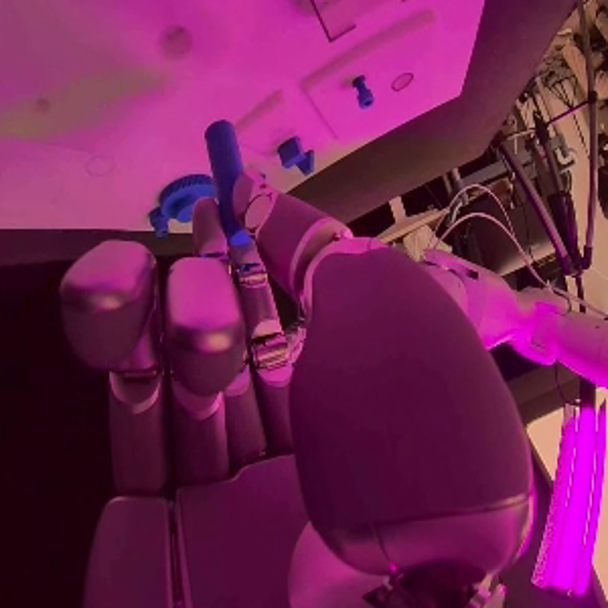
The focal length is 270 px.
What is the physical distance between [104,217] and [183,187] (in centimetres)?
8.4

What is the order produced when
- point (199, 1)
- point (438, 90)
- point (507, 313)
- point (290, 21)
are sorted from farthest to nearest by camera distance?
point (507, 313) > point (438, 90) > point (290, 21) > point (199, 1)

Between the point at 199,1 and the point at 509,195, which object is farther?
the point at 509,195

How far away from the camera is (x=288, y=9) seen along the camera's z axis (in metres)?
0.120

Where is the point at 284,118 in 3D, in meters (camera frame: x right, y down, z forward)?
(-0.018, -0.129, 0.216)

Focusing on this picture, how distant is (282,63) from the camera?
159 millimetres

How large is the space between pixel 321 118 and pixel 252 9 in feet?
0.440

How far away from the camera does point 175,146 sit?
0.190 meters

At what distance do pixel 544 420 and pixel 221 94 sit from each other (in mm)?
2830

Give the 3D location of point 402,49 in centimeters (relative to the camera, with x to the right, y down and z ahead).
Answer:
(7.7, -16.2, 17.1)

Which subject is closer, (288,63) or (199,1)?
(199,1)

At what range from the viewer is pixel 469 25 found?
158 mm

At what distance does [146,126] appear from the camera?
156mm

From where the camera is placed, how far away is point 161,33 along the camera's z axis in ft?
0.335

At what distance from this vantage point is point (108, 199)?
201 mm

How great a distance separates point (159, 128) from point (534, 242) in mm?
1704

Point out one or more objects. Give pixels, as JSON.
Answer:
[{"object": "blue peg", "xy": [225, 173]}]

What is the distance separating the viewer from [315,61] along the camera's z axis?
16.7cm
